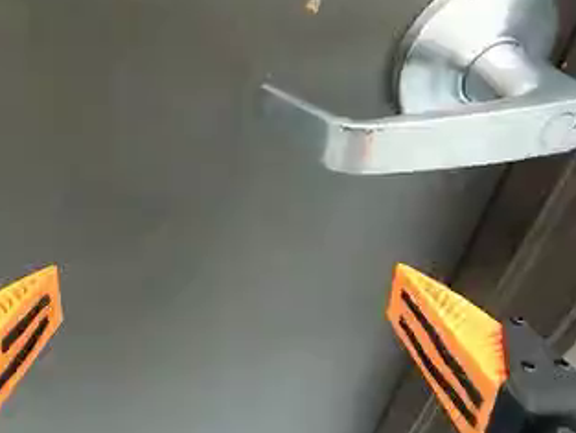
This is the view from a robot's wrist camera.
which nearer point (151, 398) vs the handle at pixel (457, 139) = the handle at pixel (457, 139)
farther target (point (194, 32), point (218, 306)) = point (218, 306)
distance camera to point (350, 255) = 0.324 m
more distant: point (249, 242) or point (94, 380) = point (94, 380)
spatial distance the handle at pixel (457, 139) to point (227, 187) = 0.120 m
lens-to-point (227, 187) distance = 0.247 m
Euclidean distance point (350, 255) to point (151, 398) = 0.206 m
Distance (point (194, 32), point (249, 242)) = 0.140 m
